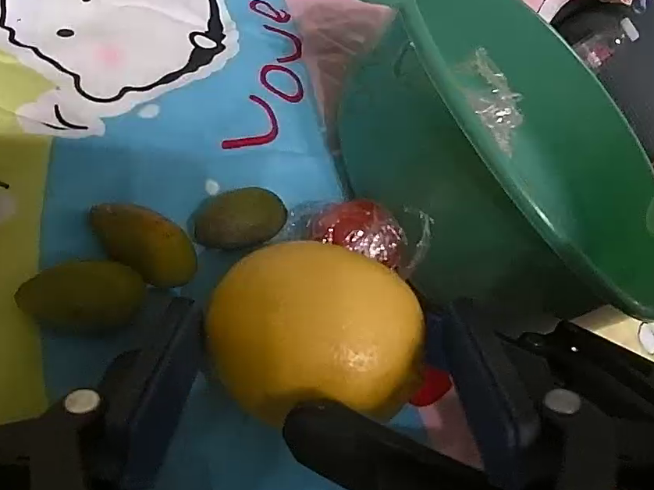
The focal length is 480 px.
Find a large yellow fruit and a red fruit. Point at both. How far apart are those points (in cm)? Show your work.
Large yellow fruit: at (300, 322), depth ≈ 10.1 cm
Red fruit: at (361, 227), depth ≈ 15.2 cm
Gap in the image plane ≈ 2.3 cm
Depth gap = 15.2 - 10.1 = 5.1 cm
Total distance = sqrt(gap in the image plane^2 + depth gap^2) = sqrt(2.3^2 + 5.1^2) = 5.6 cm
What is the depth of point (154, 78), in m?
0.17
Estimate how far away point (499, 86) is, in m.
0.17
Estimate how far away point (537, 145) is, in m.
0.30
